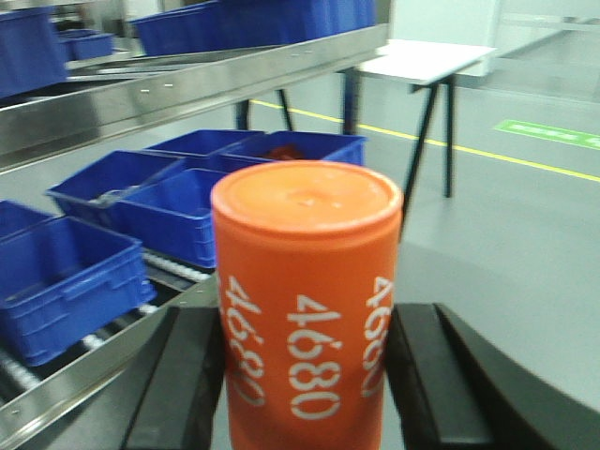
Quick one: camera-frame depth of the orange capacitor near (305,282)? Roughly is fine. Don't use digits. Nine centimetres
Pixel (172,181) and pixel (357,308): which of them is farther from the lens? Pixel (172,181)
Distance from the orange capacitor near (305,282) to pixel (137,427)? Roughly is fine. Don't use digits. Four centimetres
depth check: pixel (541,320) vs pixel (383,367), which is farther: Pixel (541,320)
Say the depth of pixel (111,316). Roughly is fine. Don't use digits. One hundred eleven centimetres
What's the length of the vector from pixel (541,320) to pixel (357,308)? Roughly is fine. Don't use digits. One hundred eighty-six centimetres
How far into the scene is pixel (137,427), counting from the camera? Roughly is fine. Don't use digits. Eight centimetres
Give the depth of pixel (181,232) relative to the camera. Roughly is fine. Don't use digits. One hundred twenty centimetres
